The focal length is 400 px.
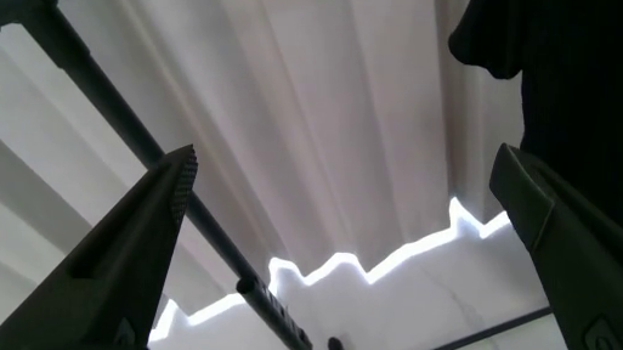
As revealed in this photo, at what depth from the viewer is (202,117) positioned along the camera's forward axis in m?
0.833

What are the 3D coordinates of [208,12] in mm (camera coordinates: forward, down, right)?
(668, -278, -177)

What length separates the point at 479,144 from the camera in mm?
1027

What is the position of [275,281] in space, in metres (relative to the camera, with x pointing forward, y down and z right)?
(1.241, 0.333, -0.115)

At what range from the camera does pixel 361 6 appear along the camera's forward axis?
708 mm

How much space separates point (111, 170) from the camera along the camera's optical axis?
860mm

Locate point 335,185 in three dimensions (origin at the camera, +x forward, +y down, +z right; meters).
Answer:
(1.052, 0.027, 0.063)

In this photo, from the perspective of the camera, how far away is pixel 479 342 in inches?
40.24

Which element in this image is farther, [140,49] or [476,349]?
[476,349]

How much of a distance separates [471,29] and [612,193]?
26.9cm

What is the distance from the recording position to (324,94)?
0.840 metres

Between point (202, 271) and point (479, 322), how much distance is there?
0.794 m

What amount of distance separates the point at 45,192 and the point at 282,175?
0.536m

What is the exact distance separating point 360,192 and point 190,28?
617 millimetres

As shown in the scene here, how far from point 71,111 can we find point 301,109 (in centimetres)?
44.9

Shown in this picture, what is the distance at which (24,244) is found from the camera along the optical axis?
981 mm

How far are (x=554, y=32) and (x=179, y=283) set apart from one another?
1.129 metres

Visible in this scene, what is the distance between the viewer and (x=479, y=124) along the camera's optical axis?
98.3cm

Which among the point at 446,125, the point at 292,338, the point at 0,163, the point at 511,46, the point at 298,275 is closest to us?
the point at 511,46

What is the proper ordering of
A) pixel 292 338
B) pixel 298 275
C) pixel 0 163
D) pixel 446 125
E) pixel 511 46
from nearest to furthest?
pixel 511 46, pixel 292 338, pixel 0 163, pixel 446 125, pixel 298 275

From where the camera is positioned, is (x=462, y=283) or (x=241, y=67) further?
(x=462, y=283)

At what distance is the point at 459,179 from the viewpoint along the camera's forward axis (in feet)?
3.729
